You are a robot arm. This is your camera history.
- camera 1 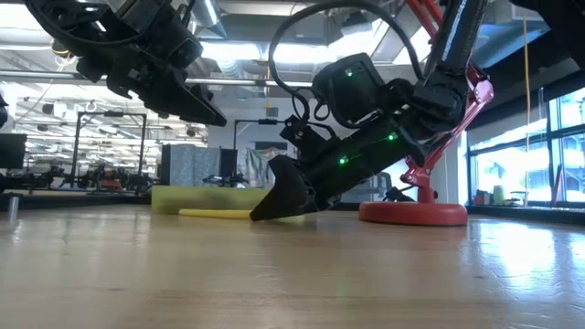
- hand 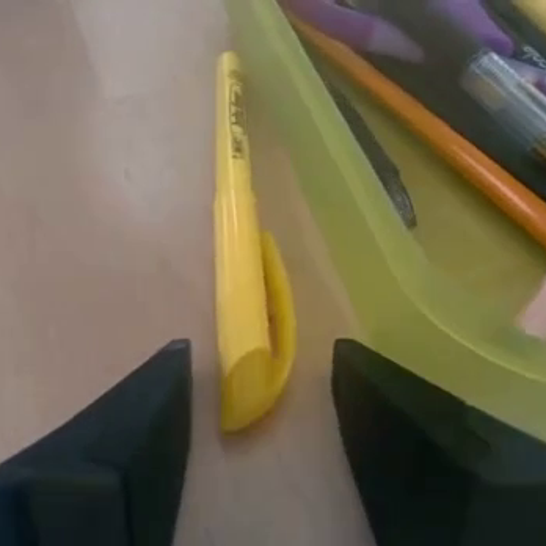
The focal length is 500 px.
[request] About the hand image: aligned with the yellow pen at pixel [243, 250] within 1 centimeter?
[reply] nope
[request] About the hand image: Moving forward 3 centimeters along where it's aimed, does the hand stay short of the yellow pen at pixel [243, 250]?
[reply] nope
